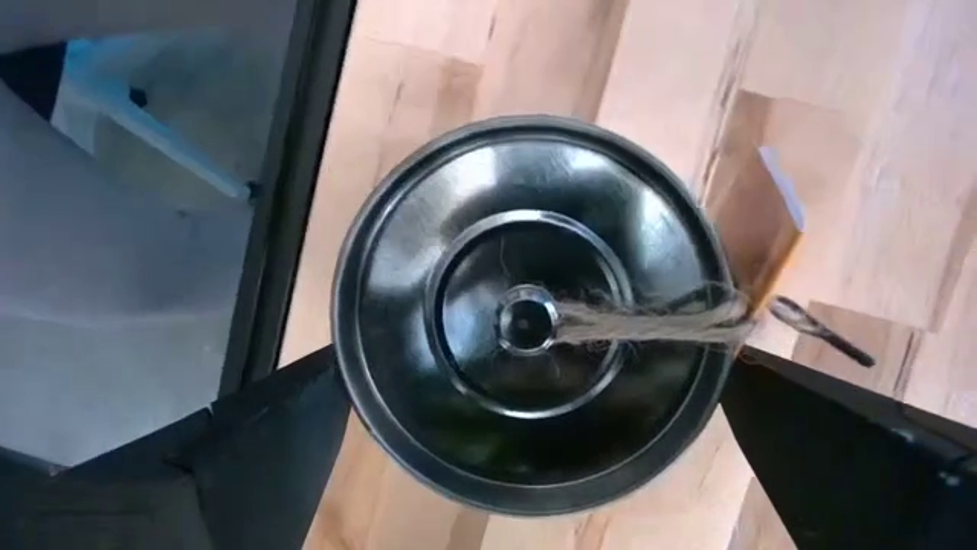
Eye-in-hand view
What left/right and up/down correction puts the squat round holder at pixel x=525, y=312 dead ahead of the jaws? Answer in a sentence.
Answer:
Lining up the fingers on the squat round holder at pixel x=525, y=312 means moving them 0.5 cm left and 1.6 cm up.
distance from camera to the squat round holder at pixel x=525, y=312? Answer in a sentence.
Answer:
Seen from the camera, the squat round holder at pixel x=525, y=312 lies at a depth of 9.3 cm.
